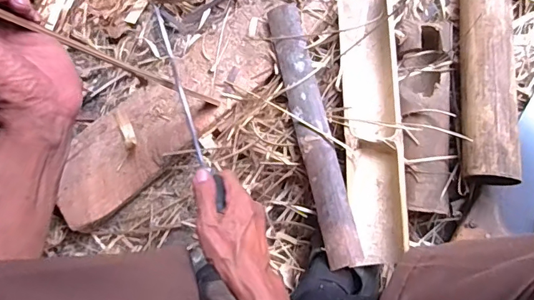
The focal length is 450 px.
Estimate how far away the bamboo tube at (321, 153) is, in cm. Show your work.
Opposite edges: (280, 5), (348, 267)
Real size ≈ 39.2 cm
Size in the image = √((348 - 280)² + (267 - 5)²) = 271 px
Depth = focal length × real size / size in the image = 450 × 39.2 / 271 = 65.1 cm
